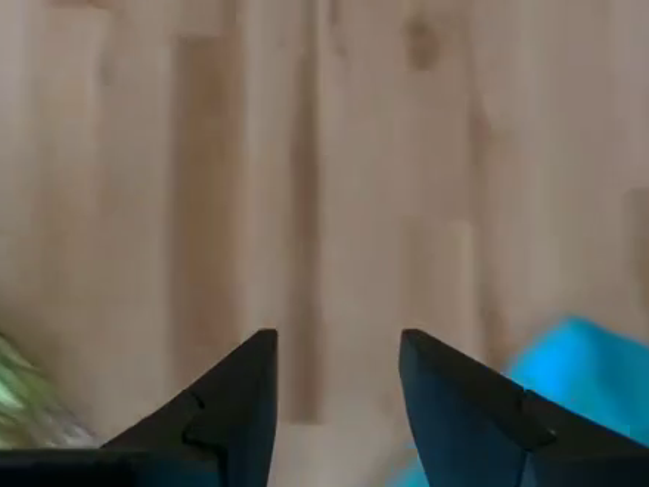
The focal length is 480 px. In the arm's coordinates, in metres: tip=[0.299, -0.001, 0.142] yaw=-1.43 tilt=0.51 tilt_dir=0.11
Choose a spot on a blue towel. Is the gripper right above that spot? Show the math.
Blue towel: pixel (629, 385)
Spot straight below the gripper: (319, 351)
Offset right in the image ~ 0.172 m
Offset up in the image ~ -0.020 m
Image right, in the arm's axes = (cos(yaw), sin(yaw)) = (cos(-1.43), sin(-1.43)) = (0.140, -0.990)
Image up, in the arm's axes = (-sin(yaw), cos(yaw)) = (0.990, 0.140)
Move = offset right * image right + offset up * image up = 0.172 * (0.140, -0.990) + (-0.020) * (0.990, 0.140) = (0.004, -0.173) m
New position = tip + move = (0.299, -0.001) + (0.004, -0.173) = (0.303, -0.174) m
Length of the move = sqrt(0.004**2 + (-0.173)**2) = 0.173 m
Lined up (within 0.02 m)? 0.173 >= 0.02, so no
